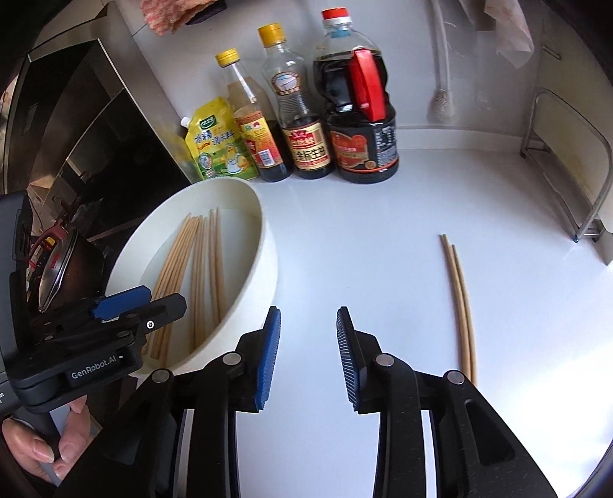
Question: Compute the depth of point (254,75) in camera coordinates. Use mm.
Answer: 262 mm

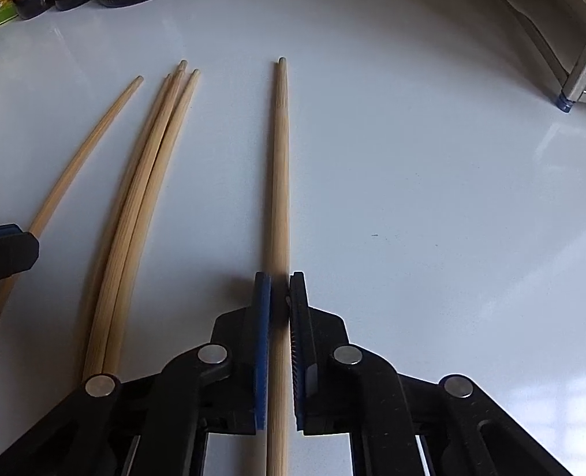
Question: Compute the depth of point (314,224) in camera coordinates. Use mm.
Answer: 146 mm

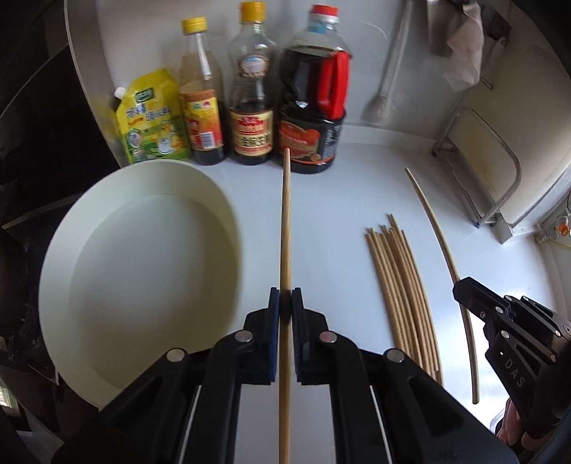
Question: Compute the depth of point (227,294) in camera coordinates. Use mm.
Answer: 215 mm

